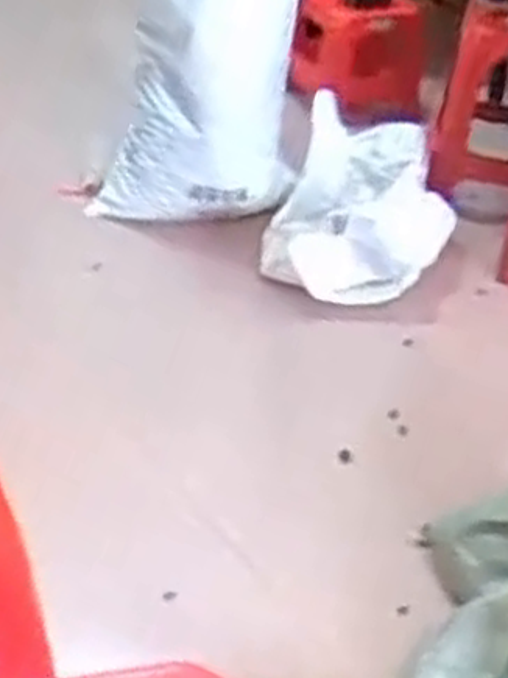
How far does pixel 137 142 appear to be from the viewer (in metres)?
2.415

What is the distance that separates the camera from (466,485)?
2244mm

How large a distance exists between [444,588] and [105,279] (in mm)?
937

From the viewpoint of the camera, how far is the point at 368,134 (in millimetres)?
2758

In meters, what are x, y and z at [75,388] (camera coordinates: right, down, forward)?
(-0.319, 0.090, 2.078)

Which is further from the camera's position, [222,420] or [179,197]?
[179,197]

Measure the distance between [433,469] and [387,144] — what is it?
94.8cm

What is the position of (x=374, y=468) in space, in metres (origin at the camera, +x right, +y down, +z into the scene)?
(0.219, 0.234, 2.077)

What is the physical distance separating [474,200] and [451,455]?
64.9 centimetres

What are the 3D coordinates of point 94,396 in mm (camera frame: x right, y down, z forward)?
(-274, 100, 1993)

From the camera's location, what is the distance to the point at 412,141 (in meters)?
2.697

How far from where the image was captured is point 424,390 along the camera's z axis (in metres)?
2.163

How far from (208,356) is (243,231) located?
552 mm

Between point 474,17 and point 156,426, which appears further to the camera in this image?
point 474,17

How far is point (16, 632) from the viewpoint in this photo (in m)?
1.063

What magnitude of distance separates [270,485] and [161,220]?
724 mm

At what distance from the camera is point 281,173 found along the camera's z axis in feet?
8.280

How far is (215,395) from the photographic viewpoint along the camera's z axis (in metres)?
2.053

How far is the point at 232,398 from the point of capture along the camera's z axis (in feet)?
6.777

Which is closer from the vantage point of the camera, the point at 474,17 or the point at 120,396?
the point at 120,396

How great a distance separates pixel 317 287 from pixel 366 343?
6.50 inches
